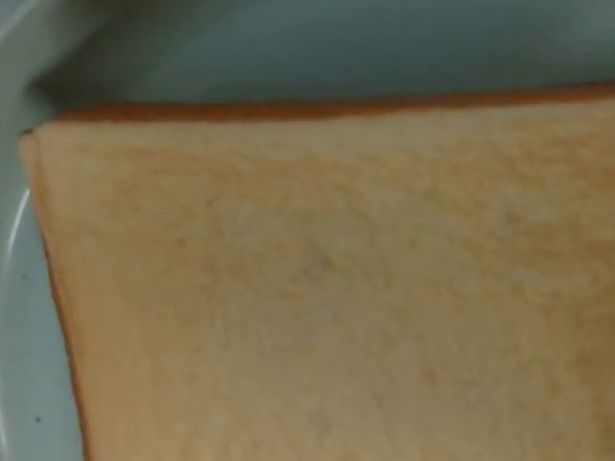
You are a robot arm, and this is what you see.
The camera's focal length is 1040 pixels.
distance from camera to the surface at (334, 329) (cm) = 14
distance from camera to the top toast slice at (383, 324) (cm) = 13
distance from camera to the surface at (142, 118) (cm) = 15
